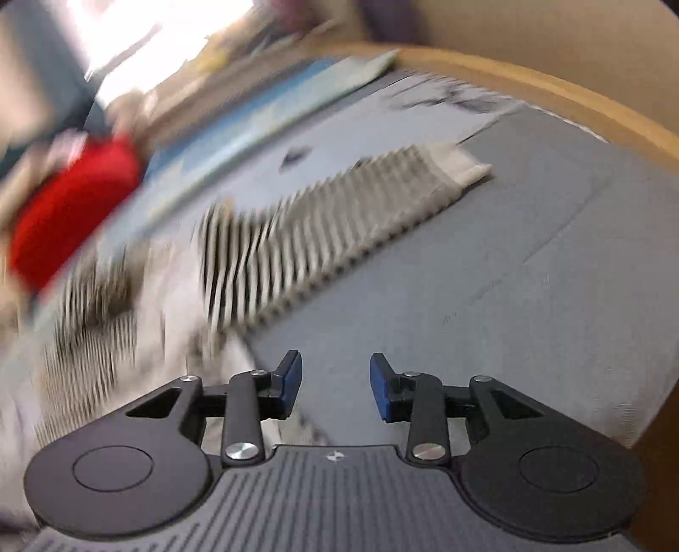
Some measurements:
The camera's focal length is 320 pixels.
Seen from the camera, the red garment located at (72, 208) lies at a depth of 67.8 centimetres.
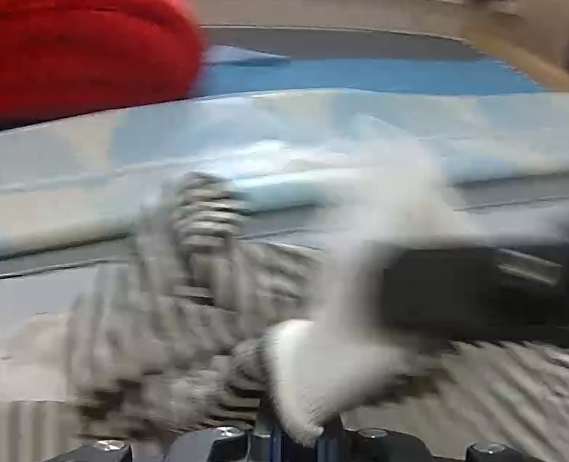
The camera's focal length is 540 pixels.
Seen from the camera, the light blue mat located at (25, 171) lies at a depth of 58.6 centimetres.
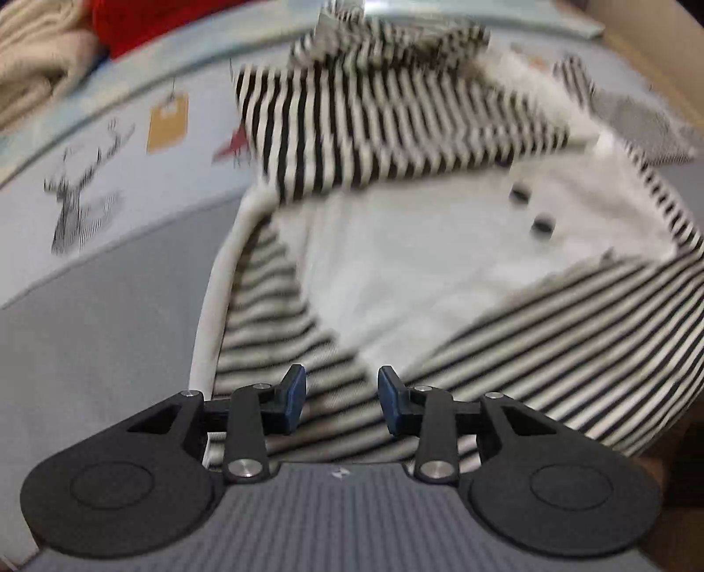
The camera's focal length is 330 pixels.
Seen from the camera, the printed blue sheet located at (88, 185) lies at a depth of 31.0 centimetres.
